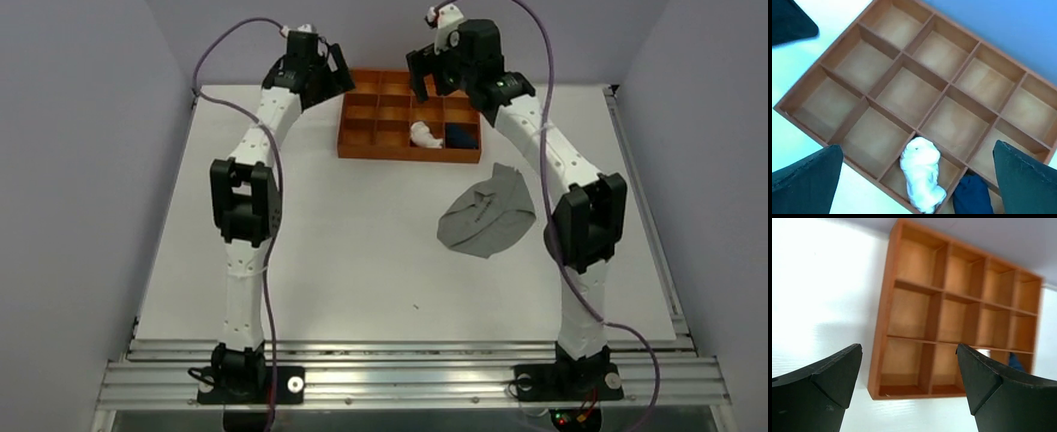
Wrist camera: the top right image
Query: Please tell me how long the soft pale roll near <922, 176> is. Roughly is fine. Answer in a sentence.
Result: The true length of the soft pale roll near <922, 176>, not its pixel size, is 4 inches.
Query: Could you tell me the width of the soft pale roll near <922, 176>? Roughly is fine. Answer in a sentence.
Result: In reality, the soft pale roll near <922, 176> is 2 inches wide.
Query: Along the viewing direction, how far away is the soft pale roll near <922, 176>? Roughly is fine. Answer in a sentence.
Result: Looking through the camera, the soft pale roll near <922, 176> is about 14 inches away.
